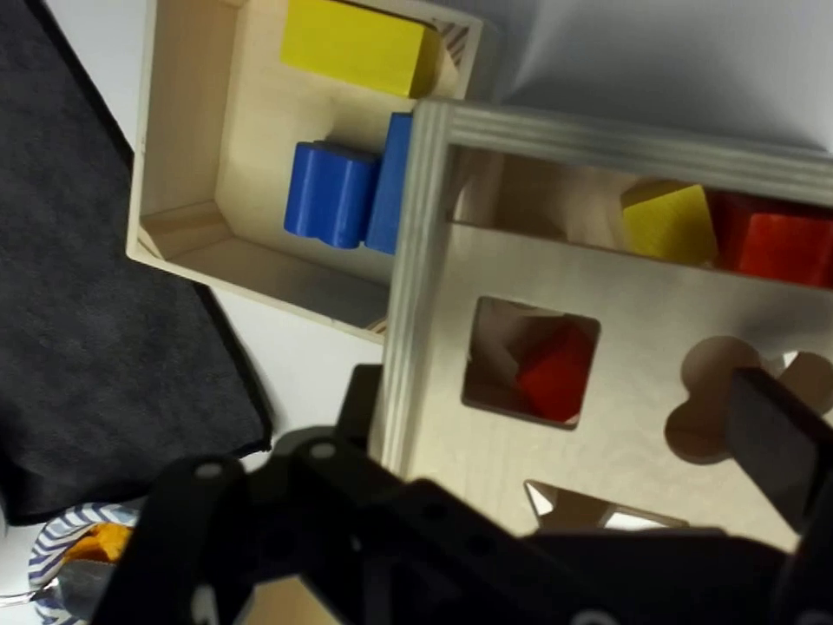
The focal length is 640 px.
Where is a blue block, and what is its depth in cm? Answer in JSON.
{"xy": [332, 187], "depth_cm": 28.4}
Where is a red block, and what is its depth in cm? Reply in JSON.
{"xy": [783, 240], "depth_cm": 21.3}
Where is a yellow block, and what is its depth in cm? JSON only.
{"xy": [667, 220], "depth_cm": 24.8}
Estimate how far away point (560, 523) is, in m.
0.207
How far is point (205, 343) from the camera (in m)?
0.364
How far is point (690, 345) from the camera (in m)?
0.178
